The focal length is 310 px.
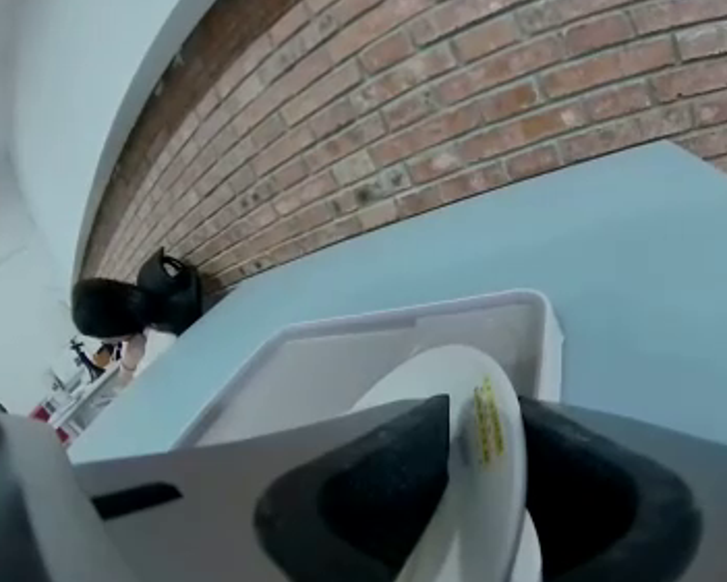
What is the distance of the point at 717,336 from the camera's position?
97 millimetres

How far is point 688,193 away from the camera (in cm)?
18.8

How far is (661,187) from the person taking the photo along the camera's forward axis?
225mm

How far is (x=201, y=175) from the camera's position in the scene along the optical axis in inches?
38.29

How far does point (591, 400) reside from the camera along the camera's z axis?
13.2 cm

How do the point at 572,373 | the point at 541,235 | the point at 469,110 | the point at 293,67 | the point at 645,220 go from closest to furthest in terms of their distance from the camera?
1. the point at 572,373
2. the point at 645,220
3. the point at 541,235
4. the point at 469,110
5. the point at 293,67

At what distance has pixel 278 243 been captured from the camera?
0.947 metres

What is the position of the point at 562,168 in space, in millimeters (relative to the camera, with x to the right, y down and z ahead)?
(337, -214, 441)

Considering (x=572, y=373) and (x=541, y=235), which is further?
(x=541, y=235)

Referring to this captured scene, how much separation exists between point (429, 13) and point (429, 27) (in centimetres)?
2.6

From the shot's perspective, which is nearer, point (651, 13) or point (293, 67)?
point (651, 13)

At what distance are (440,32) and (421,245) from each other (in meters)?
0.379

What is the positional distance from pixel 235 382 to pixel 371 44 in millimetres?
587

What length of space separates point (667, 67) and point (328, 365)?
2.082 feet

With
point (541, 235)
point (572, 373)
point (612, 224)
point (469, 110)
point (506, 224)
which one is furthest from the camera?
point (469, 110)

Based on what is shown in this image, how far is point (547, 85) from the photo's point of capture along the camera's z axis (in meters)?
0.380

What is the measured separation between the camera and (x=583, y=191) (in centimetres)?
32.8

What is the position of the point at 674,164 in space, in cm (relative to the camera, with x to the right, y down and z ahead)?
(37.7, -15.4, 23.9)

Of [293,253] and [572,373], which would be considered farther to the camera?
[293,253]

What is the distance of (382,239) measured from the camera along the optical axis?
24.90 inches

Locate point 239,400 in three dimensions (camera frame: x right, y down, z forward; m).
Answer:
(-0.128, 0.110, 0.329)

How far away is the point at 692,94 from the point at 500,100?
1.118 feet

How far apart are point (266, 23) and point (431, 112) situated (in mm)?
451
